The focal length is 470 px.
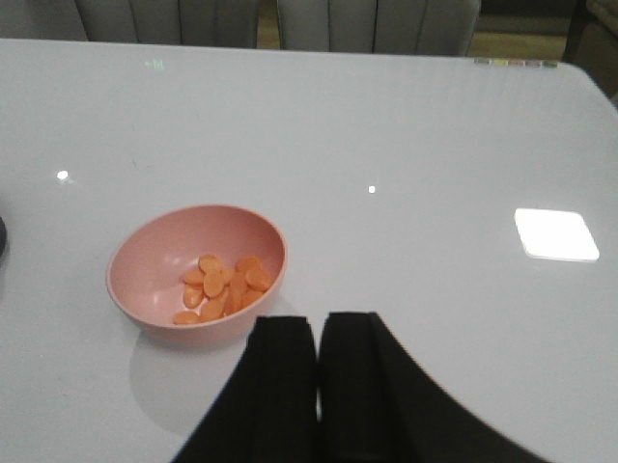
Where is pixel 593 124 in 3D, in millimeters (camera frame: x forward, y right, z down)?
(642, 384, -128)

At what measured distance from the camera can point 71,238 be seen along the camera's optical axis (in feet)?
1.548

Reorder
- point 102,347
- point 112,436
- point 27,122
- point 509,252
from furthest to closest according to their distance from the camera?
point 27,122 > point 509,252 > point 102,347 > point 112,436

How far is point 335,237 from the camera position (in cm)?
47.1

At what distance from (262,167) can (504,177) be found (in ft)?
0.927

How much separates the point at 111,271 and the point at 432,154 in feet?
1.299

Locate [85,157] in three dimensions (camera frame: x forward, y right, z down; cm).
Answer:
(58.6, -27.0, -7.7)

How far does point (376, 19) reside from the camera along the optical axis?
1.228 meters

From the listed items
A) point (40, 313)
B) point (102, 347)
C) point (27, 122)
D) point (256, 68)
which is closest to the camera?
point (102, 347)

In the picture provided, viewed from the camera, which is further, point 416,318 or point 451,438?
point 416,318

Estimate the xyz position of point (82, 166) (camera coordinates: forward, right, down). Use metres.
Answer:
(0.571, -0.267, -0.064)

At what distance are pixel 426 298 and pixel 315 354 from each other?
32.7 centimetres

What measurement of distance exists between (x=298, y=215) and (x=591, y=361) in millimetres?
284

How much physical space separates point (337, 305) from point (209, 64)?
56.4cm

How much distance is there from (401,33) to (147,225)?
100.7cm

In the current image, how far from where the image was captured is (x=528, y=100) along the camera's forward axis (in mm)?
696

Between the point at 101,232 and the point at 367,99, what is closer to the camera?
the point at 101,232

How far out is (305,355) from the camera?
98 mm

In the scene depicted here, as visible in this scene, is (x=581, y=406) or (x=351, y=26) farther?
(x=351, y=26)

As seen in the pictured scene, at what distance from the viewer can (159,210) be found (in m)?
0.506

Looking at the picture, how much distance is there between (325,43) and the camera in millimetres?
1231

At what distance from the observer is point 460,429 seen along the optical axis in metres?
0.071

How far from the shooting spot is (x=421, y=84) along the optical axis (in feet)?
2.432
